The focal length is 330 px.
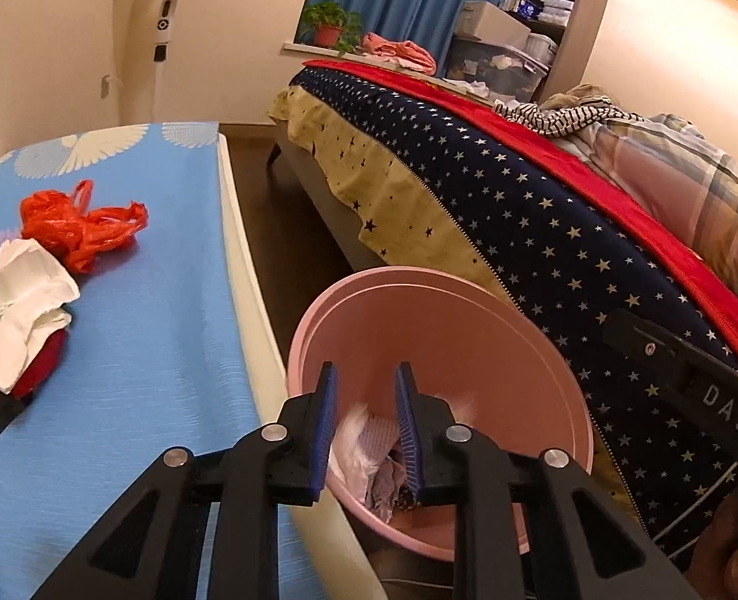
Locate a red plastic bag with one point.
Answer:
[75, 225]

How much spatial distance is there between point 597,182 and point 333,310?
318 mm

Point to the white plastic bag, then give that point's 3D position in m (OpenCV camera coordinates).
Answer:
[354, 447], at (-0.018, 0.186, 0.383)

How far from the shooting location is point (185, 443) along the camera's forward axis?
0.129 m

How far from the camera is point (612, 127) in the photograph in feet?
1.639

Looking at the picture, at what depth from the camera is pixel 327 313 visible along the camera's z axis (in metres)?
0.240

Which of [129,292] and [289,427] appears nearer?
[289,427]

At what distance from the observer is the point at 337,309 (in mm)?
252

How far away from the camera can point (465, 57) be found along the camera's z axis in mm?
1839

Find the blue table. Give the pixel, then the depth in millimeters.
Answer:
(155, 368), 152 millimeters

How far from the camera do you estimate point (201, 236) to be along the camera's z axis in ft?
0.759

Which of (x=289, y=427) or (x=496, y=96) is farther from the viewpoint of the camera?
(x=496, y=96)

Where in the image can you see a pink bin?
(420, 284)

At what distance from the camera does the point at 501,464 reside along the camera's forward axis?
67 millimetres

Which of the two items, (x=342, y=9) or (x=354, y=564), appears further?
(x=342, y=9)

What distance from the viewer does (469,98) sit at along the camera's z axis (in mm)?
1670

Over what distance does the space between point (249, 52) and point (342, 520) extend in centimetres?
160.2

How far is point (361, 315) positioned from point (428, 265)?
0.512 feet

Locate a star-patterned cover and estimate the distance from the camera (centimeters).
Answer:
[525,220], 28.6 centimeters

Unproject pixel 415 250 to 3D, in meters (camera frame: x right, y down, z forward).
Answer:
(0.062, -0.065, 0.424)

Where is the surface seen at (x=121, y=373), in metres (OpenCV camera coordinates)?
(-0.138, 0.042, 0.141)

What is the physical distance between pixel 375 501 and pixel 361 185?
1.571ft
